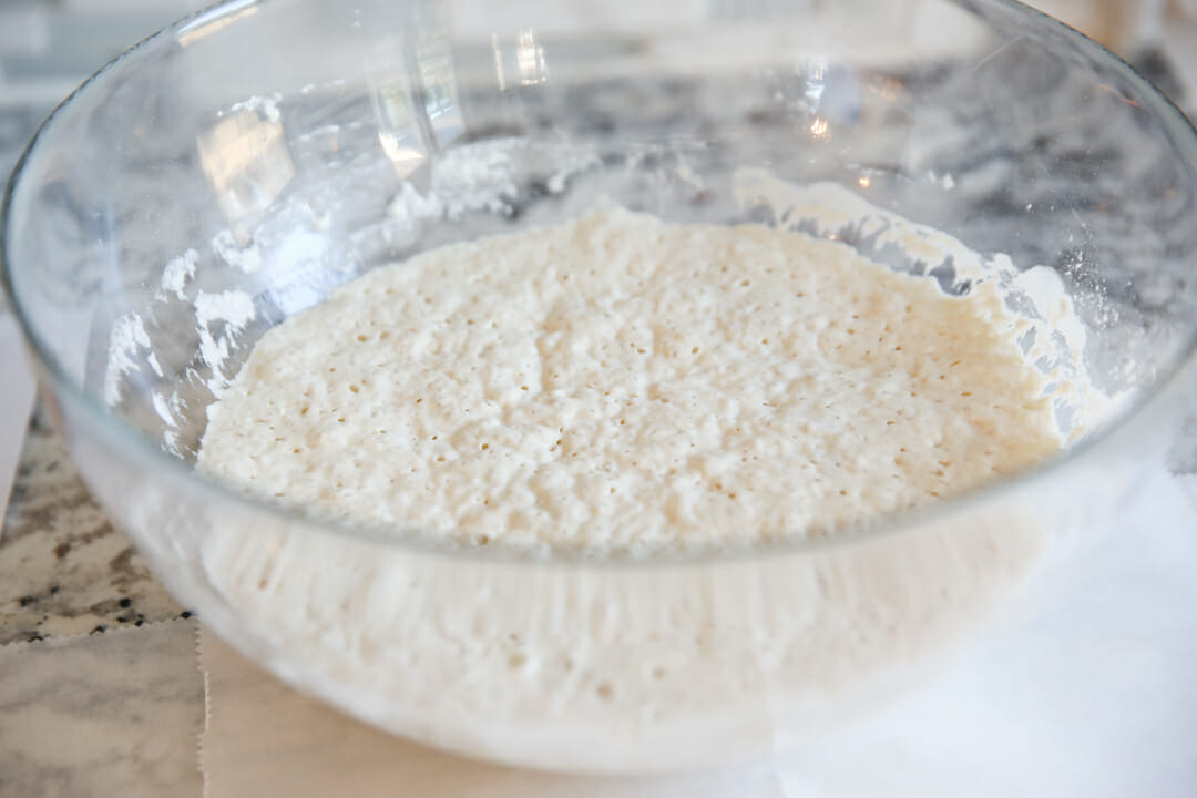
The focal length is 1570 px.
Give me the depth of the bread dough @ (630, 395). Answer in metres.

The camera is 0.337 metres from the bread dough @ (630, 395).

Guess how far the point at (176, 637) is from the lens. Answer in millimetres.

Around 316 millimetres.

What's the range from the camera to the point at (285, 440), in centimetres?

33.1 centimetres from the camera.

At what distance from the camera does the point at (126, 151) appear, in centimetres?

I'd say 35.1 centimetres.

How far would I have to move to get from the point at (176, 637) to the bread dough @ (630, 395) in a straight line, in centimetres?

About 10.6 centimetres apart.

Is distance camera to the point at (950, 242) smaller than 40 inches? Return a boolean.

True

